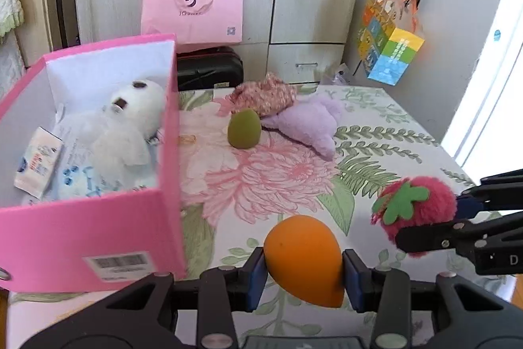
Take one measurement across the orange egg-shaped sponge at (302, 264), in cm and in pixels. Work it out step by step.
Real span: about 4.1 cm
Opposite edges: (301, 215), (304, 301)
Span in pixels = sqrt((304 - 301)^2 + (301 - 215)^2) = 86 px
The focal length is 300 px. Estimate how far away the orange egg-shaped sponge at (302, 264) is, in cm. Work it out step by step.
Depth = focal length * real span / span in pixels = 300 * 4.1 / 86 = 14.3 cm
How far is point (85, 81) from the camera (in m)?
0.31
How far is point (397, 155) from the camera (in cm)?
39.4
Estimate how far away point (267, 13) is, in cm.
95.1
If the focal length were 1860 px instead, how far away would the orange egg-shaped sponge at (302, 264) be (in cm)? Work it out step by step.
Depth = focal length * real span / span in pixels = 1860 * 4.1 / 86 = 88.7 cm
